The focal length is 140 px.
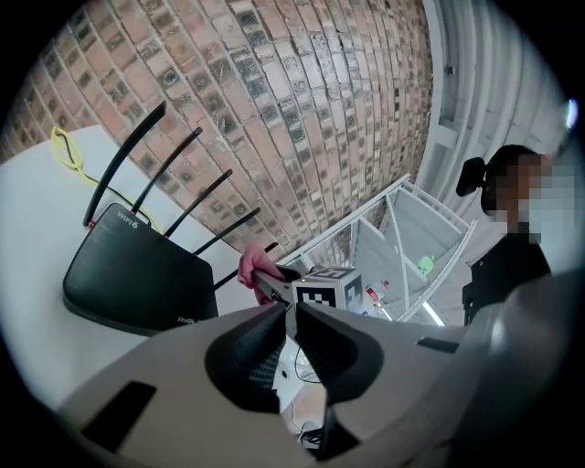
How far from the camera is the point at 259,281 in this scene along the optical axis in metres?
0.250

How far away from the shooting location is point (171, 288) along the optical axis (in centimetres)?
17.4

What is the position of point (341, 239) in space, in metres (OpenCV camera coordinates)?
(0.402, 0.066, 1.075)

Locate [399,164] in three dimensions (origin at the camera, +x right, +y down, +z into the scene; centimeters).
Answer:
(77.6, -48.6, 78.3)

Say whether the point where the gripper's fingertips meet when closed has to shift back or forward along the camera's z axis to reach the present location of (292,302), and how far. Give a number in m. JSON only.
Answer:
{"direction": "forward", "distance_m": 0.070}

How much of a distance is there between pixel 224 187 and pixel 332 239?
2.620 ft

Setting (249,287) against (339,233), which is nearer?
(249,287)

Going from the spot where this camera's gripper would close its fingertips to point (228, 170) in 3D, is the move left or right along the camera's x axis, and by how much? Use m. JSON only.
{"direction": "left", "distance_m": 0.122}

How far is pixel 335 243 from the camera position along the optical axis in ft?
3.497

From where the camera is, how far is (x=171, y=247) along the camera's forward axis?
0.221 meters

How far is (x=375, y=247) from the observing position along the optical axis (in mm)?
851

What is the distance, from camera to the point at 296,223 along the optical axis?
70.2cm

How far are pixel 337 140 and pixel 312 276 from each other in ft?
1.815

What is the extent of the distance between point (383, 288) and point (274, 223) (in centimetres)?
78.0

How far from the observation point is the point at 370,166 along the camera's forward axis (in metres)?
0.671

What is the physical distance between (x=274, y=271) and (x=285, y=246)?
0.521 metres

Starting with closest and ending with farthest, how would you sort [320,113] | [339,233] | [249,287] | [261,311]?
1. [261,311]
2. [249,287]
3. [320,113]
4. [339,233]

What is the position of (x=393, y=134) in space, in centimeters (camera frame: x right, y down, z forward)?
(57.7, -55.0, 58.1)

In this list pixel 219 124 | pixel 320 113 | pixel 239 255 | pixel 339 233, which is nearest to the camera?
pixel 219 124

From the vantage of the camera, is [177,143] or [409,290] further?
[409,290]

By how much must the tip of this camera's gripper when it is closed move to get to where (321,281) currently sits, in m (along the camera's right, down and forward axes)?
(0.028, 0.007, 0.048)

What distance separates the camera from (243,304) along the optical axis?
0.414 m

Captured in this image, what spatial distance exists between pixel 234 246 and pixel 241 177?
323mm

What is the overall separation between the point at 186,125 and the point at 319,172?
1.622 feet

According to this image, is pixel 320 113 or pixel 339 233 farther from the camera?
pixel 339 233

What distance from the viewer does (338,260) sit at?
1.373 meters

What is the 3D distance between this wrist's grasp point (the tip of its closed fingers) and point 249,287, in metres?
0.190
